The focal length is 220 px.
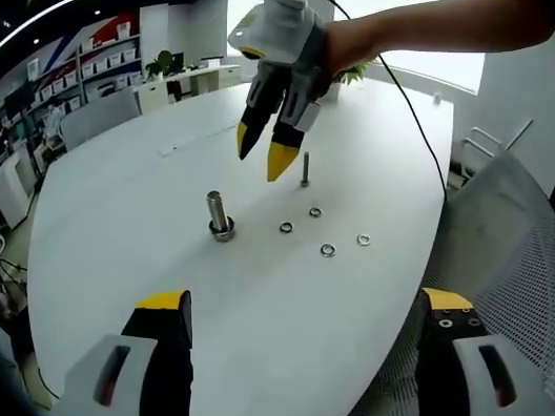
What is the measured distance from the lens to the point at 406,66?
1747 millimetres

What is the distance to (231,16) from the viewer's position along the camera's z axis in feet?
9.123

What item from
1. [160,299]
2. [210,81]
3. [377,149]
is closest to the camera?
[160,299]

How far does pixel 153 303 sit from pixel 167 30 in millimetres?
5364

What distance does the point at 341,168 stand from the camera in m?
0.419

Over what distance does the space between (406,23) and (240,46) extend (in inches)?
6.77

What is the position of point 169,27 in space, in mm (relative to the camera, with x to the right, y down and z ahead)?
(-2421, -3739, 3138)

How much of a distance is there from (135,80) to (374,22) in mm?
4395

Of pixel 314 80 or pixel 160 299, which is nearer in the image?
pixel 160 299

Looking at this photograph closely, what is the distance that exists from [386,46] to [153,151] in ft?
1.865

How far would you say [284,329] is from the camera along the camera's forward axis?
19.4 cm

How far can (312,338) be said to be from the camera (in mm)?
184

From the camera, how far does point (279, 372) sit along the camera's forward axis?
16.0cm

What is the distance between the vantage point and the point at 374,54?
179 mm

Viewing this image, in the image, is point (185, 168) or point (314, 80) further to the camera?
point (185, 168)

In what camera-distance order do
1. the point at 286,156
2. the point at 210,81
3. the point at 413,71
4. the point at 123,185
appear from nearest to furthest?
the point at 286,156 < the point at 123,185 < the point at 413,71 < the point at 210,81

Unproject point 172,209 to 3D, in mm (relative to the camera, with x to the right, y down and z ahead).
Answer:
(-171, 4, 335)

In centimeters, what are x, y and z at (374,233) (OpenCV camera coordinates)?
(13.3, 3.7, 28.4)

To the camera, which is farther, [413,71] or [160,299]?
[413,71]

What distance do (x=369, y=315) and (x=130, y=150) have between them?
2.265 feet

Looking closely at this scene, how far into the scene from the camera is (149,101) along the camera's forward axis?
198.3 centimetres

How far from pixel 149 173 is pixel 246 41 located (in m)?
0.387

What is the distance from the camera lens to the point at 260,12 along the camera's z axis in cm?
13.1
